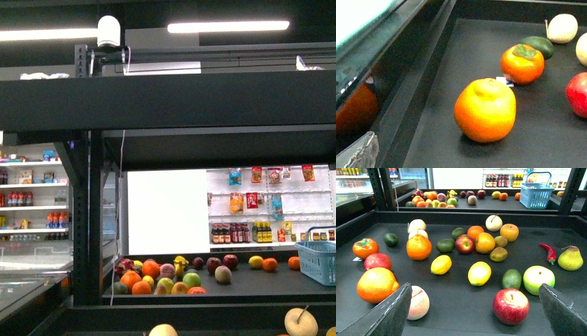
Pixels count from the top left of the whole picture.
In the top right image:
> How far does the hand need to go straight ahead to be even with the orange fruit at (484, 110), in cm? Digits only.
24.2
